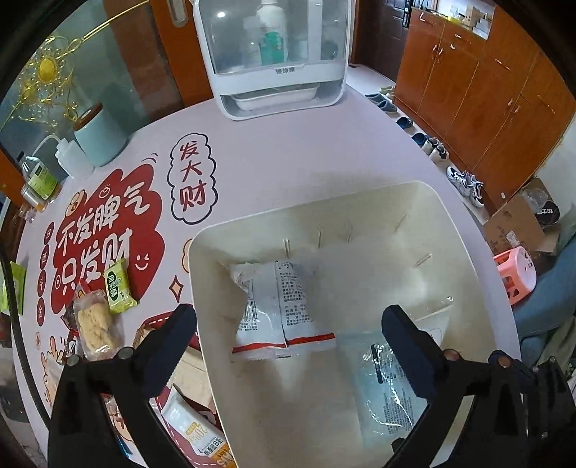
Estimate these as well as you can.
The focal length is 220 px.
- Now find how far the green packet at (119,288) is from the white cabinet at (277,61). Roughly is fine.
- Approximately 43 cm.
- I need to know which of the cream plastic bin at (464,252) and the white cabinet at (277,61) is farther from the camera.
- The white cabinet.
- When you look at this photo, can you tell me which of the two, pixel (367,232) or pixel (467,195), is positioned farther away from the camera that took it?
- Pixel (467,195).
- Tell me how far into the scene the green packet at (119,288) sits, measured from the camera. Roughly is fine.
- Approximately 23 cm.
